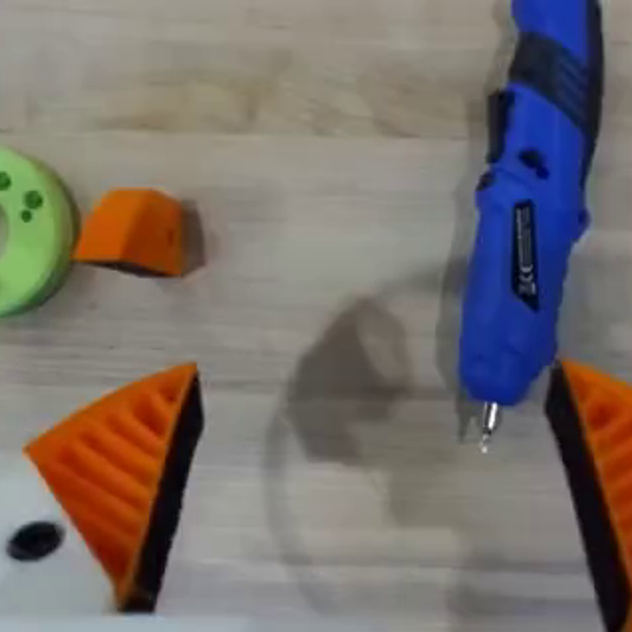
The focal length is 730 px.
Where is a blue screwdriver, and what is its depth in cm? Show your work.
Location: (547, 106)
Edge pixels: (480, 218), (584, 231)
Size in pixels = sqrt((584 - 480)**2 + (231 - 218)**2) = 105 px
Actual size ~ 5.2 cm
Distance from the camera = focal length * actual size / size in pixels = 730 * 5.2 / 105 = 36.2 cm
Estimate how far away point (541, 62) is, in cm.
34.6
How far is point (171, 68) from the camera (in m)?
0.39
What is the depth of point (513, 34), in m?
0.38
